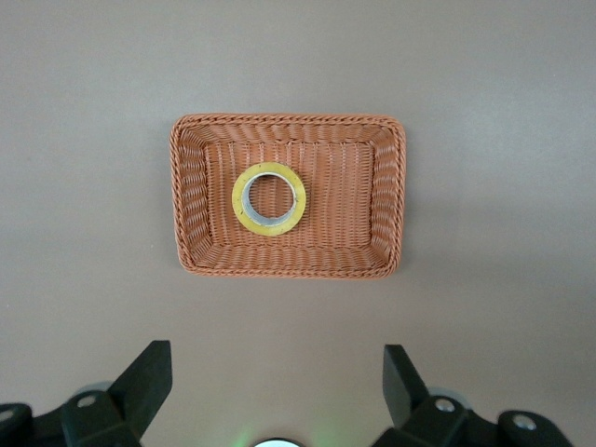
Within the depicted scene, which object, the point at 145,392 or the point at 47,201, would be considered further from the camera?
the point at 47,201

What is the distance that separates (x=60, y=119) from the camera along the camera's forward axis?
0.586m

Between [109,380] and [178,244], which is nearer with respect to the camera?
[178,244]

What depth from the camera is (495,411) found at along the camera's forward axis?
669 mm

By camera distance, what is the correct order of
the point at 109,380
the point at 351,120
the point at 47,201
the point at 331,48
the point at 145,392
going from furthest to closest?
1. the point at 109,380
2. the point at 47,201
3. the point at 331,48
4. the point at 351,120
5. the point at 145,392

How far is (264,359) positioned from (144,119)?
0.465m

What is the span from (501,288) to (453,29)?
0.431 meters

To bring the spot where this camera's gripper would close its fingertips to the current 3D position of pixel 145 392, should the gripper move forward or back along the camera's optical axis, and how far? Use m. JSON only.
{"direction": "back", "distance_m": 0.037}

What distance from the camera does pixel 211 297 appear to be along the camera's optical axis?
641 mm

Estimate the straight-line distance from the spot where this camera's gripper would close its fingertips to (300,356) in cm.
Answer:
52.4

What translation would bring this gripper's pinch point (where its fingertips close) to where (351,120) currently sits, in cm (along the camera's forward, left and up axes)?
(35.5, -8.3, 21.6)

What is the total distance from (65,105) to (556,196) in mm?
818

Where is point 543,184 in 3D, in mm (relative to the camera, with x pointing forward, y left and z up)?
(588, -399, 70)

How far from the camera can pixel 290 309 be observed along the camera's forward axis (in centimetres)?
64.1

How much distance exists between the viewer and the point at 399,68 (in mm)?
559

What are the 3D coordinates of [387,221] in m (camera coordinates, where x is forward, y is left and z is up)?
(0.559, -0.135, 0.010)

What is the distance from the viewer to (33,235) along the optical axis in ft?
2.053

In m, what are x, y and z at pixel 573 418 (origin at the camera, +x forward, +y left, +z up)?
(0.668, -0.507, -0.356)

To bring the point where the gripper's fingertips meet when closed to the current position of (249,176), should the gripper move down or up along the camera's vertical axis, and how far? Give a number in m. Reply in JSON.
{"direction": "up", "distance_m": 0.138}

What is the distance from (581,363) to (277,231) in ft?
1.971

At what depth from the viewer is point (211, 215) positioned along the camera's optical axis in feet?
1.992

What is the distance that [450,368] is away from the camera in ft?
2.147

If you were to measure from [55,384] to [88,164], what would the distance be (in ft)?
1.405

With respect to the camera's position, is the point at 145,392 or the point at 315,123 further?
the point at 315,123

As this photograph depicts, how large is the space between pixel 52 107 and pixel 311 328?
0.570 metres

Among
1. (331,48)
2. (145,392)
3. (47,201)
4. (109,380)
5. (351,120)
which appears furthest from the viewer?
(109,380)

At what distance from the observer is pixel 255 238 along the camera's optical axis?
2.018 feet
